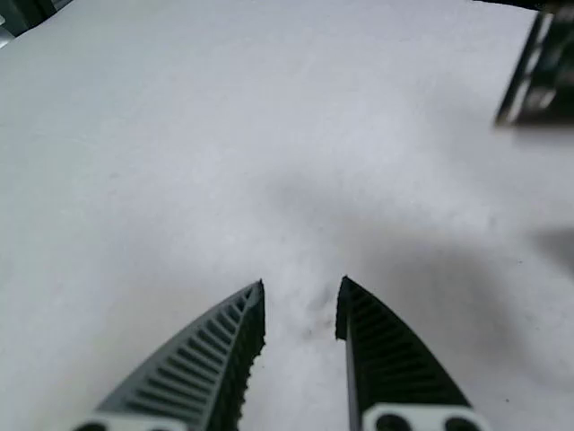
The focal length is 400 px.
Which is farther from the spot the photo was taken from, point [171, 321] or point [411, 77]?
Point [411, 77].
Which is farther from the spot the photo was taken from, point [145, 215] or point [454, 312]?
Point [145, 215].
Which is farther from the spot the photo was taken from, point [248, 146] or point [215, 236]?
Point [248, 146].
